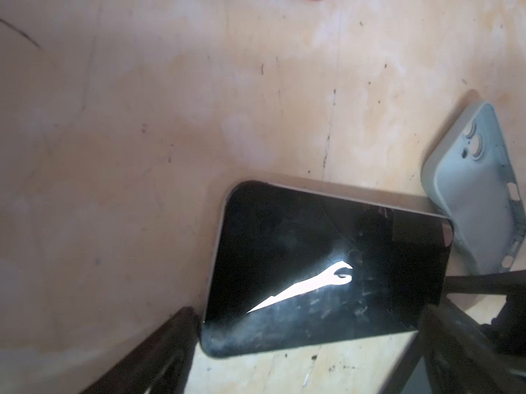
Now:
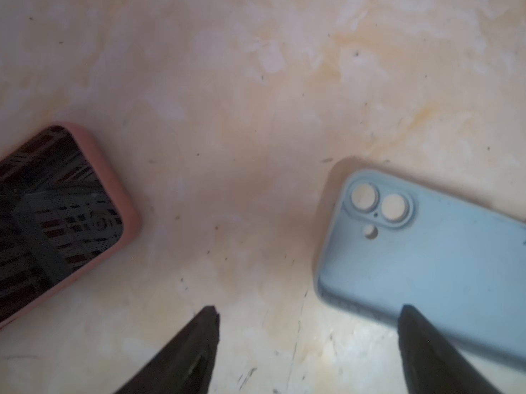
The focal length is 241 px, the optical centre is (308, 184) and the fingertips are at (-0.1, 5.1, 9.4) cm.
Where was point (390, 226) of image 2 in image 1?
[471, 156]
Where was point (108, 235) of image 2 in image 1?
out of view
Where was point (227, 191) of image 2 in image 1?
[407, 42]
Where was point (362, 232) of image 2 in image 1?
[461, 149]
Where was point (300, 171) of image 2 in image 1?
[450, 74]
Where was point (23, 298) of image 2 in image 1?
out of view
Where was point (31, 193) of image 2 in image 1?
out of view
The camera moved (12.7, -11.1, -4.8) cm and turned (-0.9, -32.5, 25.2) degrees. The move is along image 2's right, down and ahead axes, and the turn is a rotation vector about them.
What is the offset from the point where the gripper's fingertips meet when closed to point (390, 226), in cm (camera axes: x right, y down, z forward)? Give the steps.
Match in image 1: (471, 156)
Lens distortion: small
With the camera's turn undone = (471, 156) rotated by (0.9, 32.5, -25.2) degrees = (776, -59)
Disparity in x = 776 − 390 = 386 px
Pixels from centre = 776 − 308 = 468 px
Depth = (focal length × move right − pixels from centre × move ahead) ÷ disparity = (241 × 12.7 − 468 × (-4.8)) ÷ 386 = (3060.7 − (-2246.4)) ÷ 386 = 5307.1 ÷ 386 = 13.7 cm
Right of the camera ≈ 4.7 cm
Down from the camera ≈ 2.2 cm
From the fingertips = (right, down, depth) − fingertips = (4.7, 2.2, 13.7) − (-0.1, 5.1, 9.4) = (4.8, -2.9, 4.3) cm
Would closing now pinch that exact spot? no
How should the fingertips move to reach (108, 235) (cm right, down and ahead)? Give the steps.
Match in image 1: out of view, so can't triangulate
Estimated depth ≈ 13.2 cm
Right of the camera ≈ -11.0 cm
Down from the camera ≈ 2.6 cm
From the fingertips = (right, down, depth) − fingertips = (-11.0, 2.6, 13.2) − (-0.1, 5.1, 9.4) = (-10.9, -2.5, 3.8) cm
Would closing now pinch that exact spot? no
